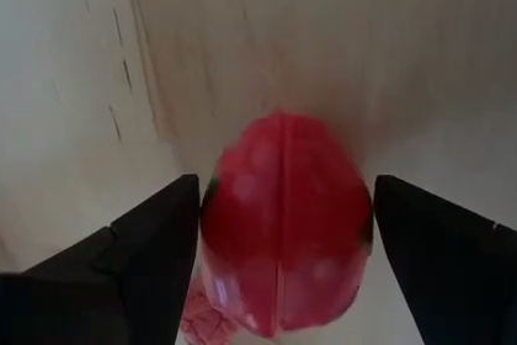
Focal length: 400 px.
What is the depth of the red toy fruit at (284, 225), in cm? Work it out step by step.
True size ≈ 4.1 cm
Edge pixels: (201, 225), (371, 225)
Size in the image = 371 - 201 = 170 px
Distance = focal length * true size / size in the image = 400 * 4.1 / 170 = 9.6 cm
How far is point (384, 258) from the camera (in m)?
0.140
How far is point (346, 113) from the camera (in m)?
0.116
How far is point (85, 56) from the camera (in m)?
0.131
